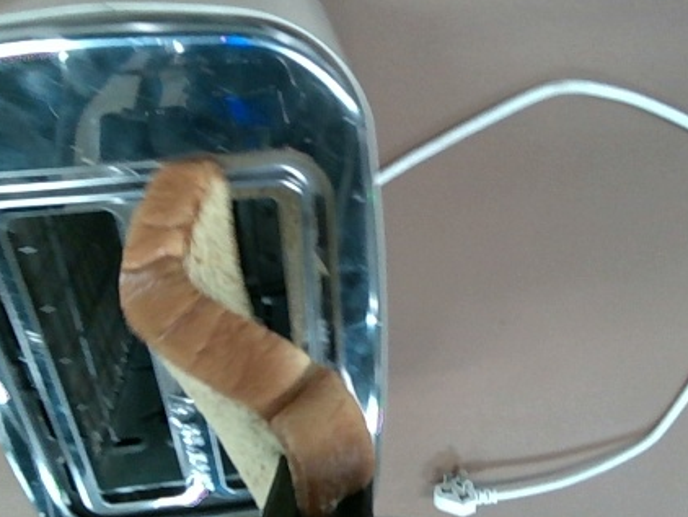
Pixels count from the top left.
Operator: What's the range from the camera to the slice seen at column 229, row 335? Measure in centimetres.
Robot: 14.7
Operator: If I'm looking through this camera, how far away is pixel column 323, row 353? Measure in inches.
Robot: 9.6
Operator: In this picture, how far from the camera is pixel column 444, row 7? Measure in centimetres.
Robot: 35.4
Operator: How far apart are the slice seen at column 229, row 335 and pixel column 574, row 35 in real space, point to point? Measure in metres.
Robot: 0.314
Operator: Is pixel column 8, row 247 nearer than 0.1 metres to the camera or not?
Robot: Nope.
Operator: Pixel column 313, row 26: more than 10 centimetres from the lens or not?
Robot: Yep.
